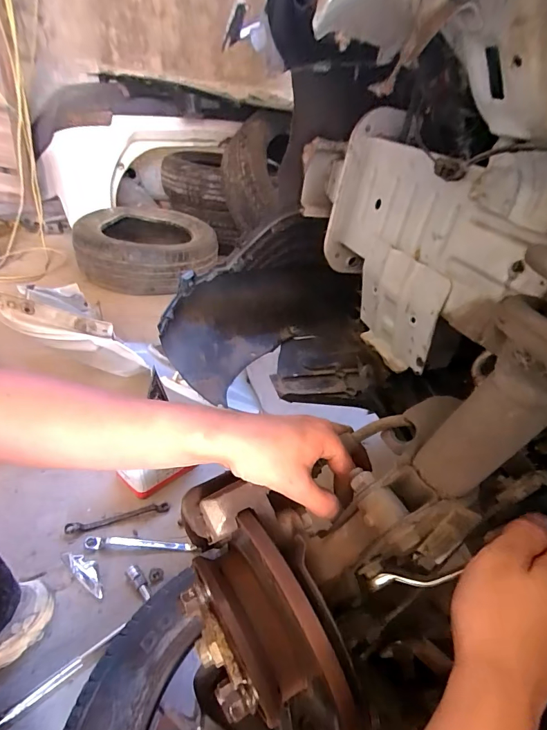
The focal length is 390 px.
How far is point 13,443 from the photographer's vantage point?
0.290 metres

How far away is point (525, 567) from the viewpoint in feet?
0.699

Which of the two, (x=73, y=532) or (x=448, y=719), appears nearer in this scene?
(x=448, y=719)

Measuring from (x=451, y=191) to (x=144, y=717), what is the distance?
69.3cm

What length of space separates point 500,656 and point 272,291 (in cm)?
84.3

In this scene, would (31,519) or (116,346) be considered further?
(116,346)

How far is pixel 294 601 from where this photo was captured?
241mm

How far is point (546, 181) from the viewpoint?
393 mm

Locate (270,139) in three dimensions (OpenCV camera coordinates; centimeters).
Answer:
(-2.0, -107.9, 212.7)

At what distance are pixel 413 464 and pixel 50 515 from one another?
2.444 ft

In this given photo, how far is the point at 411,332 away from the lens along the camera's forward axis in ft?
1.970

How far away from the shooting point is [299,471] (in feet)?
0.932

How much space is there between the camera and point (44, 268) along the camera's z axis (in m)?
1.713

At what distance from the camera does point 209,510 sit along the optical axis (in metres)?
0.284

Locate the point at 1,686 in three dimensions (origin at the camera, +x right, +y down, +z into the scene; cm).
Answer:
(-38.7, 45.8, 48.3)

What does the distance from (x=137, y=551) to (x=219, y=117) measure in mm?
1908

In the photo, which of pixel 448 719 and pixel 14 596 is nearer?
pixel 448 719

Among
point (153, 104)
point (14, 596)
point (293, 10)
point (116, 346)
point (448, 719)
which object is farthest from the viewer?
point (153, 104)

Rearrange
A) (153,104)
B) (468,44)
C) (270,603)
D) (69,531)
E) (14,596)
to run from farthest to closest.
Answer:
(153,104) > (69,531) > (14,596) > (468,44) > (270,603)

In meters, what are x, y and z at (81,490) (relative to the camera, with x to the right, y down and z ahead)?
(-0.408, 0.271, 0.787)

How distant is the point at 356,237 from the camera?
734 millimetres

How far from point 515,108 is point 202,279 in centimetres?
55.2

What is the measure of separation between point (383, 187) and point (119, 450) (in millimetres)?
567
